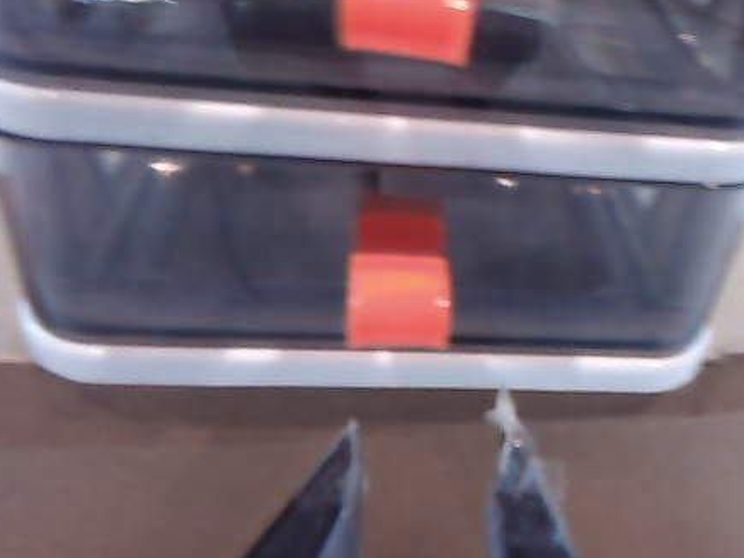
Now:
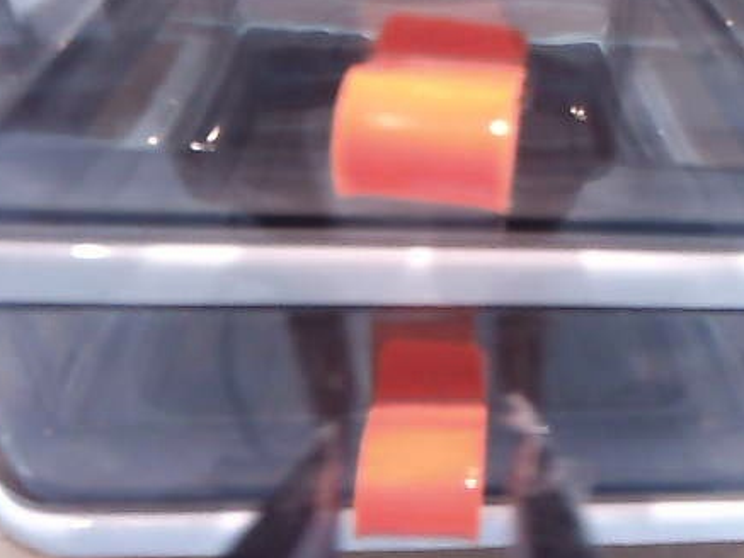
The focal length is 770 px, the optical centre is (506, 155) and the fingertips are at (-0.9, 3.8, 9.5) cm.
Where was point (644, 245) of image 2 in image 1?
[564, 124]
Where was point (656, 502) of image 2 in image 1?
[579, 356]
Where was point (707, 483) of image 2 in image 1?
[619, 342]
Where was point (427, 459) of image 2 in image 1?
[404, 284]
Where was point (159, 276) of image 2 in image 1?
[191, 123]
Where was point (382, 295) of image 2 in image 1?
[367, 152]
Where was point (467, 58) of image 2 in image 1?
out of view
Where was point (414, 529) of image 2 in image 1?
[396, 339]
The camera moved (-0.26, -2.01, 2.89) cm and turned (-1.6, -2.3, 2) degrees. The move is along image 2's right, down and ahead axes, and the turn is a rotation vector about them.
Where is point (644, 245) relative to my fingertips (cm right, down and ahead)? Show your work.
Same point in image 1: (564, 124)
Lens distortion: small
Corrected for the turn = (564, 124) rotated by (1.6, 2.3, -2) degrees = (594, 100)
Shift in y = 100 − 245 = -145 px
Pixels from centre = 100 − 155 = -55 px
Depth = (focal length × move down − pixels from centre × move ahead) / shift = (770 × (-2.01) − (-55) × 2.89) / (-145) = (-1547.7 − (-158.95)) / (-145) = -1388.75 / (-145) = 9.6 cm
Right of the camera = (x − centre x) × depth / focal length = (644 − 506) × 9.6 / 770 = 1.7 cm
Down from the camera = (y − centre y) × depth / focal length = (245 − 155) × 9.6 / 770 = 1.1 cm
Offset = (right, down, depth) − fingertips = (1.7, 1.1, 9.6) − (-0.9, 3.8, 9.5) = (2.6, -2.7, 0.1) cm
Between the fingers? no
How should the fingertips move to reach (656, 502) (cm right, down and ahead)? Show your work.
Same point in image 1: (579, 356)
Lens distortion: small
Corrected for the turn = (579, 356) rotated by (1.6, 2.3, -2) degrees = (616, 331)
Shift in y = 331 − 502 = -171 px
Pixels from centre = 331 − 155 = 176 px
Depth = (focal length × move down − pixels from centre × move ahead) / shift = (770 × (-2.01) − 176 × 2.89) / (-171) = (-1547.7 − 508.64) / (-171) = -2056.34 / (-171) = 12.0 cm
Right of the camera = (x − centre x) × depth / focal length = (656 − 506) × 12.0 / 770 = 2.3 cm
Down from the camera = (y − centre y) × depth / focal length = (502 − 155) × 12.0 / 770 = 5.4 cm
Offset = (right, down, depth) − fingertips = (2.3, 5.4, 12.0) − (-0.9, 3.8, 9.5) = (3.2, 1.6, 2.5) cm
Between the fingers? no
